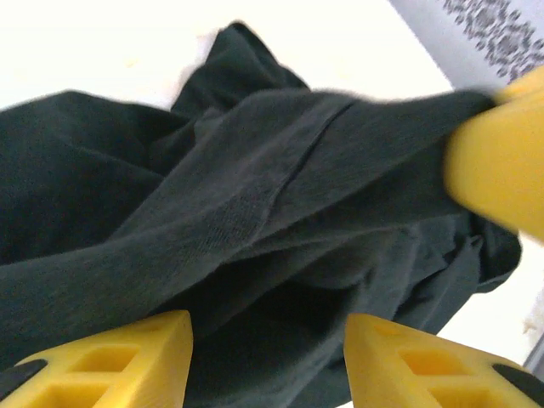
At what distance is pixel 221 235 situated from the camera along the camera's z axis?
7.4cm

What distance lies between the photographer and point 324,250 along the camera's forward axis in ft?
0.312

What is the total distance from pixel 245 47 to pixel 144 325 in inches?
12.26

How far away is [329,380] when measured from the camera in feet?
0.816

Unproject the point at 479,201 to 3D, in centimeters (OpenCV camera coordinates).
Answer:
(3.9, -0.1, 6.1)

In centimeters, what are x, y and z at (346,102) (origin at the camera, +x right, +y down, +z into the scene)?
(1.8, -2.4, 7.6)

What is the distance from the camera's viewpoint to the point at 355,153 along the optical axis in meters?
0.068

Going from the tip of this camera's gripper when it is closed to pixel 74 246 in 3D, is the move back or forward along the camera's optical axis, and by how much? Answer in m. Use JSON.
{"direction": "forward", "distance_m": 0.094}

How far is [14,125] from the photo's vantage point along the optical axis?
0.695 ft

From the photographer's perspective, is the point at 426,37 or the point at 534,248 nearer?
the point at 534,248

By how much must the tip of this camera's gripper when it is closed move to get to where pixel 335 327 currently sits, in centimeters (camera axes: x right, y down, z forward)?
(2.2, 0.6, 1.7)

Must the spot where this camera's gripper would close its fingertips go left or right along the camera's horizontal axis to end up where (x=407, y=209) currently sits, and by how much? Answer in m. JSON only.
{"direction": "right", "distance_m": 0.029}

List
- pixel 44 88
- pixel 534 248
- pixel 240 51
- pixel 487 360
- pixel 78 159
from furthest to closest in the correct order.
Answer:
1. pixel 534 248
2. pixel 240 51
3. pixel 44 88
4. pixel 78 159
5. pixel 487 360

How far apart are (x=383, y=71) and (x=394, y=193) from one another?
1.573ft

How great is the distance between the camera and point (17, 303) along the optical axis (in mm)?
78

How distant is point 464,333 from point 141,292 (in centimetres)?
36.2

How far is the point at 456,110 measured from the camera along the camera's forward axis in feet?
0.198

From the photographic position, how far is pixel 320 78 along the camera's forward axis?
16.44 inches

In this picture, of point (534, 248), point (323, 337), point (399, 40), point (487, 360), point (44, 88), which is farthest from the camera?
point (399, 40)

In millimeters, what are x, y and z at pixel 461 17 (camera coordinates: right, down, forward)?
(337, -327, 570)

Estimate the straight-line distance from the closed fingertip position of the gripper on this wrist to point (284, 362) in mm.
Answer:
21

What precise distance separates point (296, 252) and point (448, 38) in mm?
676

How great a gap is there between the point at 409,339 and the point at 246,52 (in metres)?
0.316

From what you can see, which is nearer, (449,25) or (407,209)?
(407,209)

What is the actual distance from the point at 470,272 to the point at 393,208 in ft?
1.044

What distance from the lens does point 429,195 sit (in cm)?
6.8
